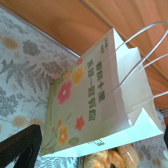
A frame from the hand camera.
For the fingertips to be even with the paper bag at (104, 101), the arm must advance 0.116 m.
